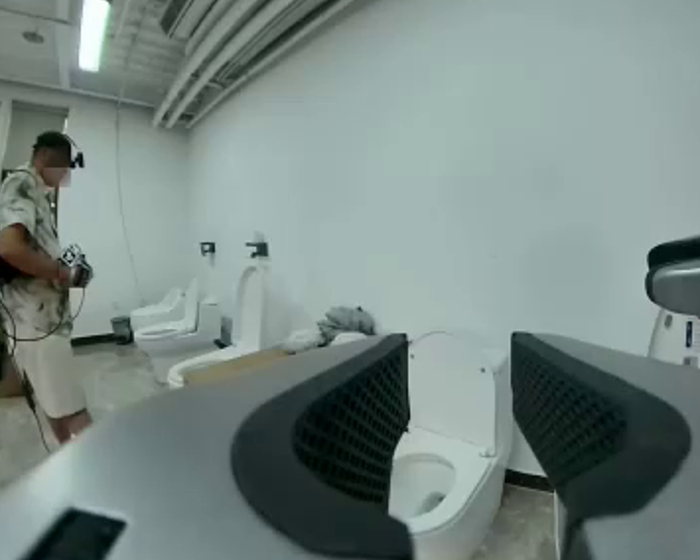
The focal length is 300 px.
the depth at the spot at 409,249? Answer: The depth is 1324 mm.
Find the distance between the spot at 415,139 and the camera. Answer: Approximately 1201 mm.
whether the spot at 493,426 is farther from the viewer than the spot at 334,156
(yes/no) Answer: no
